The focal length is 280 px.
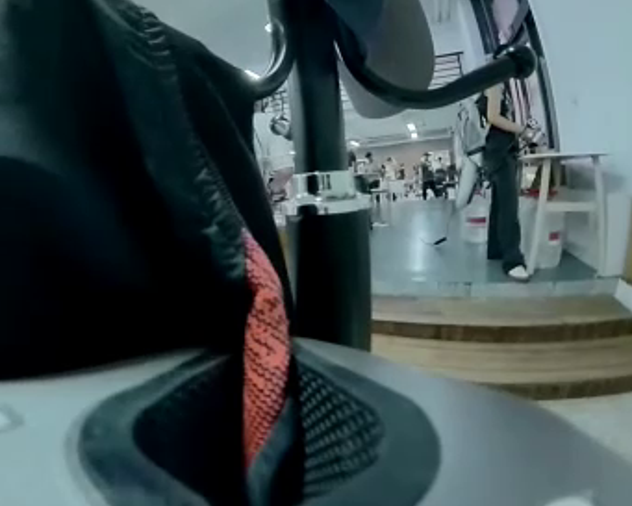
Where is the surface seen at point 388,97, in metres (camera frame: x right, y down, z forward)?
(0.043, -0.084, 0.140)

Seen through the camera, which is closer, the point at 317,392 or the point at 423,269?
the point at 317,392

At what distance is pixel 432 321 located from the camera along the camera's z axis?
1544 mm

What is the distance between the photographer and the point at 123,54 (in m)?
0.069

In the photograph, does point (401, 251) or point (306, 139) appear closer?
point (306, 139)

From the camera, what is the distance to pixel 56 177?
0.225 feet

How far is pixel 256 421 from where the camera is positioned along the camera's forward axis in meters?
0.091

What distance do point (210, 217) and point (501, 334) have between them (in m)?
1.719

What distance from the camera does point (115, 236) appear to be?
0.086 metres

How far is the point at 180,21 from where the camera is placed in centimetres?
199.3

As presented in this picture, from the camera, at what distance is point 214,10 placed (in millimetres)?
1948

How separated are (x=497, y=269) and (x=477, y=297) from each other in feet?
1.319

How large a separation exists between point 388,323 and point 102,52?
1.702m

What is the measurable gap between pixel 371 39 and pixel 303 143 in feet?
0.224

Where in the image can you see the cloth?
(60,189)

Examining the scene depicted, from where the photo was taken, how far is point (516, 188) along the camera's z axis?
5.616 ft

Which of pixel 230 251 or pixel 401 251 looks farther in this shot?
pixel 401 251

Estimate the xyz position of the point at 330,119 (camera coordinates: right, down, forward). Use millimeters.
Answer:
(10, -71, 139)
